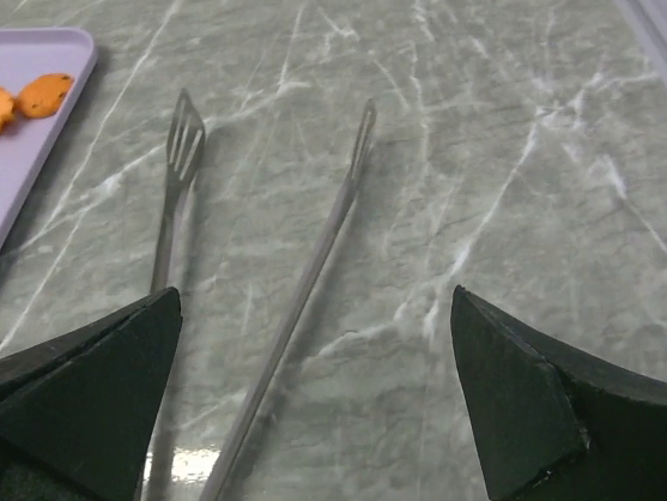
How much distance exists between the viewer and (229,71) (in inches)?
13.61

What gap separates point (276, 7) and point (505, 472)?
0.38 meters

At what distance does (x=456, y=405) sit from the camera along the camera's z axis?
0.716ft

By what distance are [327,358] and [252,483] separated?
0.212 ft

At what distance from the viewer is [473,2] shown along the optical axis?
1.198 ft

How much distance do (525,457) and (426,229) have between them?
0.599 ft

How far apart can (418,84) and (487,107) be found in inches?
1.97

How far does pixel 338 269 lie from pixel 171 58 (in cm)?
22.8

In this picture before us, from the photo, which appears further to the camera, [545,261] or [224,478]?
[545,261]

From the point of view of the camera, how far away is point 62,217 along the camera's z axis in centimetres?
28.9

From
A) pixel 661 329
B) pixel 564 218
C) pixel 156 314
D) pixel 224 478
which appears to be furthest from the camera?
pixel 564 218

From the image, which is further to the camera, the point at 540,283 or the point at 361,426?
the point at 540,283

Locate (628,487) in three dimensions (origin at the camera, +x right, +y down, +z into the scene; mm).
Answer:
(39, 31, 62)

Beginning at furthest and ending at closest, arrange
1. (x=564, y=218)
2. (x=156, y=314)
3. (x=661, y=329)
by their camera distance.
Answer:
1. (x=564, y=218)
2. (x=661, y=329)
3. (x=156, y=314)

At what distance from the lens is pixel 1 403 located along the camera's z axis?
2.76 inches

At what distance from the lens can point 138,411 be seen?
11.8cm

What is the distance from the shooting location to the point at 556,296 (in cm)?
24.1

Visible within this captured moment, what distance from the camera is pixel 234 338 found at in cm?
24.2

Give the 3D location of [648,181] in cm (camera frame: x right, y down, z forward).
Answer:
(18.3, -4.0, 27.2)

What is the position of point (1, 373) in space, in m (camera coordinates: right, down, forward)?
(-0.059, 0.022, 0.082)

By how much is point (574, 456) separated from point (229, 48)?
0.36m

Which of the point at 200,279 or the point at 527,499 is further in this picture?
the point at 200,279

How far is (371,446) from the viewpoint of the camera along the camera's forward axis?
21.2cm
